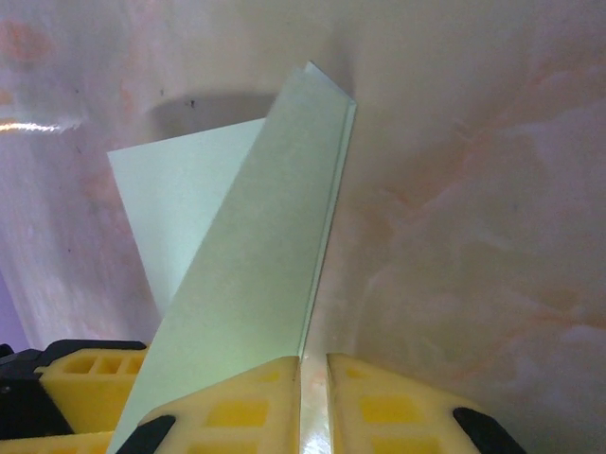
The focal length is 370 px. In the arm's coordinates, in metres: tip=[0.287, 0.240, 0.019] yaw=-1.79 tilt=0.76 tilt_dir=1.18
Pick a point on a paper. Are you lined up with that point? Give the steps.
Paper: at (256, 312)
Going straight down, the gripper lands at: (329, 359)
Error right in the image ≈ -0.017 m
Error up in the image ≈ 0.012 m
Image right, in the arm's axes = (cos(yaw), sin(yaw)) = (cos(-1.79), sin(-1.79)) = (-0.217, -0.976)
Image up, in the arm's axes = (-sin(yaw), cos(yaw)) = (0.976, -0.217)
Move = error right × image right + error up × image up = -0.017 × (-0.217, -0.976) + 0.012 × (0.976, -0.217) = (0.015, 0.014) m
New position = tip + move = (0.287, 0.240) + (0.015, 0.014) = (0.302, 0.254) m
Distance to move = √(0.015² + 0.014²) = 0.021 m
Lined up (within 0.02 m)? 0.021 ≥ 0.02, so no
